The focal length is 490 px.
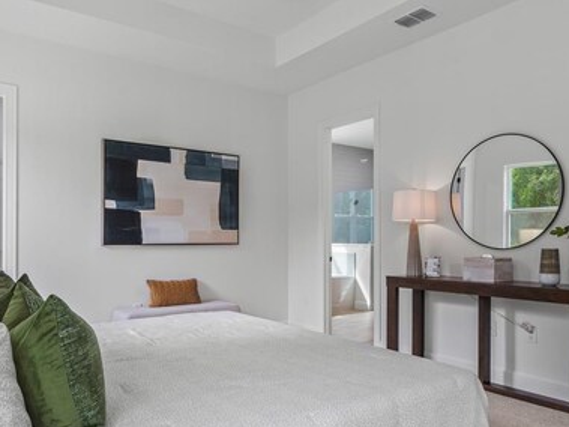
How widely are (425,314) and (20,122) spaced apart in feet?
12.2

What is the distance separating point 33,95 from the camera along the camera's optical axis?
160 inches

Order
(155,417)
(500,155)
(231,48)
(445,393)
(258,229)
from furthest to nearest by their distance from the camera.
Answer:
(258,229), (231,48), (500,155), (445,393), (155,417)

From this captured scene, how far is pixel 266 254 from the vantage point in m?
5.42

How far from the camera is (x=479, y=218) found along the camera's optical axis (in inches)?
149

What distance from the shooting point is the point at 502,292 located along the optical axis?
10.5 ft

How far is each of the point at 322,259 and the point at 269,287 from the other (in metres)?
0.68

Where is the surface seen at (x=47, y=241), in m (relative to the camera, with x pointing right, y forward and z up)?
(-1.97, 4.03, -0.24)

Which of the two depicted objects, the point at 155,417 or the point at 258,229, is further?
the point at 258,229

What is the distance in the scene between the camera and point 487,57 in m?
3.83

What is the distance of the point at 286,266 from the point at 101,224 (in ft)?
7.01

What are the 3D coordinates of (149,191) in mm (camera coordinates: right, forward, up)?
(-1258, 4575, 195)

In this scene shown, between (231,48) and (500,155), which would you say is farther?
(231,48)

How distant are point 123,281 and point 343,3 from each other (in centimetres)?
301

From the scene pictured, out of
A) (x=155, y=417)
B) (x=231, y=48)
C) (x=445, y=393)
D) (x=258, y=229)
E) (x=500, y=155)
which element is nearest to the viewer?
(x=155, y=417)

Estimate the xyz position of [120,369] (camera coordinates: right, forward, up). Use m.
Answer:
(-0.62, 1.81, -0.59)

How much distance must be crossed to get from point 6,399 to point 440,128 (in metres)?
3.78

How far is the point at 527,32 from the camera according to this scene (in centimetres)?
359

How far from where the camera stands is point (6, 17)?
372cm

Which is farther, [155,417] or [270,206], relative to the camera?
[270,206]

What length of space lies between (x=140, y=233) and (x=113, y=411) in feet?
10.7

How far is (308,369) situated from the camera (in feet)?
5.97

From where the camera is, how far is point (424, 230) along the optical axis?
13.9 ft
